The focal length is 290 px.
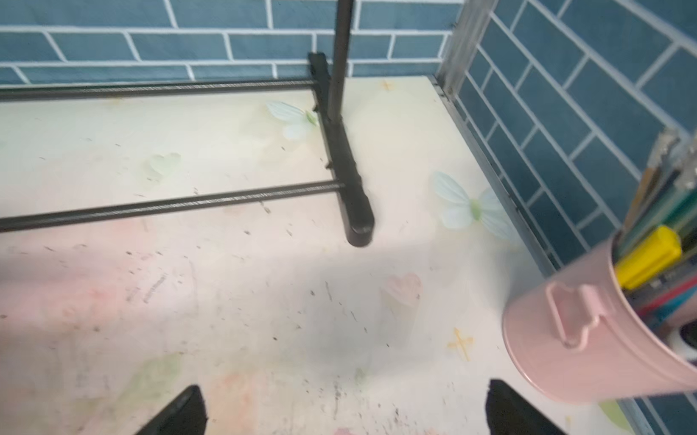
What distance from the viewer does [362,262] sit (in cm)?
29.3

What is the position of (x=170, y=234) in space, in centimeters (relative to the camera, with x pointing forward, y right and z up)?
(28.0, -17.9, -1.6)

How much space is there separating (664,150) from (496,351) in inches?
7.10

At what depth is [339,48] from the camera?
29.7 centimetres

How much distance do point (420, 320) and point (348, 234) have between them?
0.337 feet

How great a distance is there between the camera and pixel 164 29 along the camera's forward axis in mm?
390

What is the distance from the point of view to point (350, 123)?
0.412 m

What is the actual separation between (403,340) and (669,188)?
195 mm

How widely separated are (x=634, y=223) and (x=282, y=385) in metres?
0.262

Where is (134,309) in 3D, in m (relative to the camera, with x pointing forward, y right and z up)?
(0.235, -0.185, -0.074)

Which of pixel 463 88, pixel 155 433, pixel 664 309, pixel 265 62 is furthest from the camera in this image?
pixel 463 88

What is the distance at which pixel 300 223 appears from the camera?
0.307m

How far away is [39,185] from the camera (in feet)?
0.958

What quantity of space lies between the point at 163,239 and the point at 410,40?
454mm

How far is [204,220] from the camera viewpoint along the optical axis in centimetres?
29.4

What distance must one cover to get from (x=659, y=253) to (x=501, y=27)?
0.390m

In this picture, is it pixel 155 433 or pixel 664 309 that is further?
pixel 664 309

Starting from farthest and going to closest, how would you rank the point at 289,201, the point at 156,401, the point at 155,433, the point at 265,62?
the point at 265,62 → the point at 289,201 → the point at 156,401 → the point at 155,433

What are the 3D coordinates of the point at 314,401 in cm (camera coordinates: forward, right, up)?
(21.7, -2.7, -13.5)

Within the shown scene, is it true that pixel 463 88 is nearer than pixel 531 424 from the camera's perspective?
No

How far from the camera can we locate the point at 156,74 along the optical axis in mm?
427

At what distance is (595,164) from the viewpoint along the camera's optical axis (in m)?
0.329
